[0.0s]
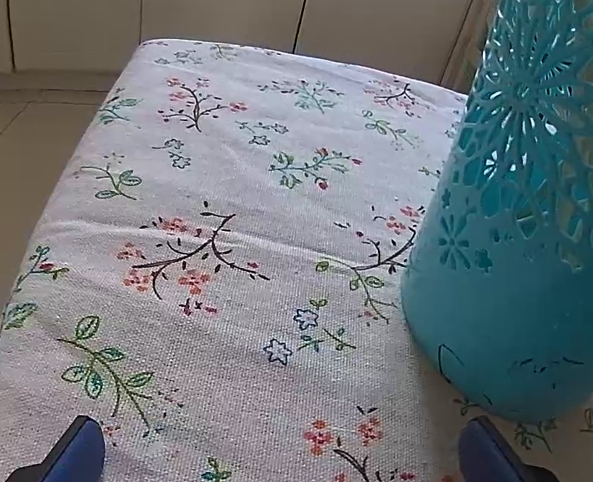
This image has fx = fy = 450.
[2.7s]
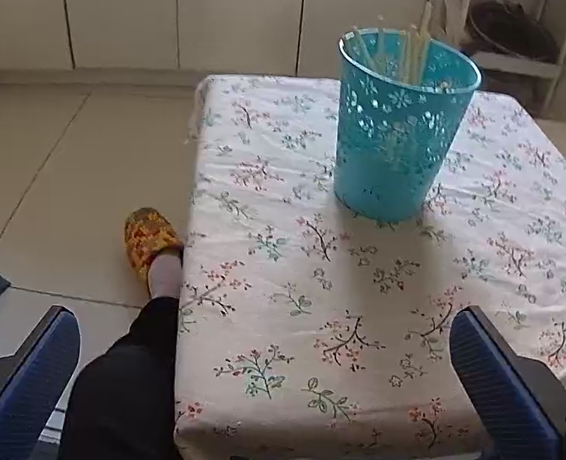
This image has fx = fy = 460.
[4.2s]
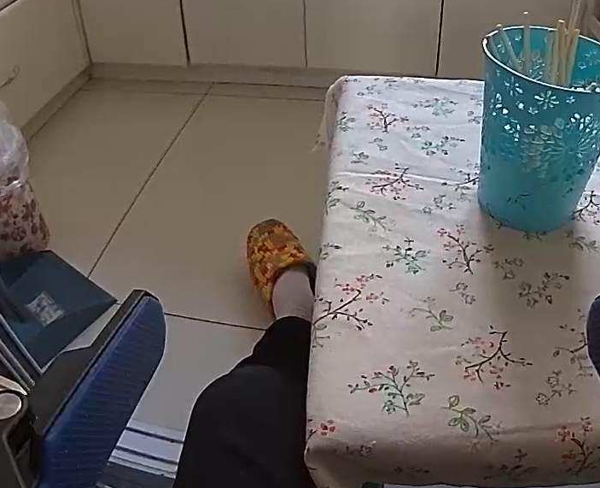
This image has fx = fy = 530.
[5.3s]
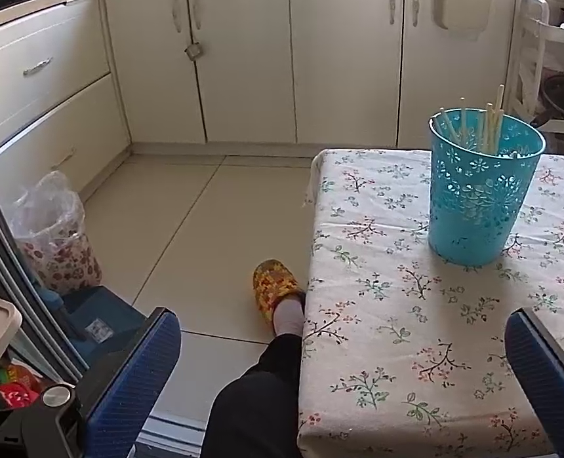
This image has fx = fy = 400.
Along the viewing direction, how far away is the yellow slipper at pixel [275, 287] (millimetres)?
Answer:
around 889 mm
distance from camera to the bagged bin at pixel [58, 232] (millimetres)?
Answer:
around 911 mm
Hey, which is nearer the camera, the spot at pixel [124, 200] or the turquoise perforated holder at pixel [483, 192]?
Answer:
the turquoise perforated holder at pixel [483, 192]
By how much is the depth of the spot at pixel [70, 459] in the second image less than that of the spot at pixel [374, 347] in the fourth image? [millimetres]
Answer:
97 mm
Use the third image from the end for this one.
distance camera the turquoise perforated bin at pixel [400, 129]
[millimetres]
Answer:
around 377 mm
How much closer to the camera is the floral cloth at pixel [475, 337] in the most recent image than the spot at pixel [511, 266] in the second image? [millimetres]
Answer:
61 mm
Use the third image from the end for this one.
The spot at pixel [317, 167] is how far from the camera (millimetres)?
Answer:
around 516 mm
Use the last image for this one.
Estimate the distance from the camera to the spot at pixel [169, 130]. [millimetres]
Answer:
around 1574 mm
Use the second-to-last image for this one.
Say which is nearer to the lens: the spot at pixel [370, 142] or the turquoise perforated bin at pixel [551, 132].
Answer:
the turquoise perforated bin at pixel [551, 132]
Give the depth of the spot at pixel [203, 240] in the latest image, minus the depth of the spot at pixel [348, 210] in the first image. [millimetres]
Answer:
1014 mm
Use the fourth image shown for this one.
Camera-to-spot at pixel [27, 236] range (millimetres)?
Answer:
around 876 mm
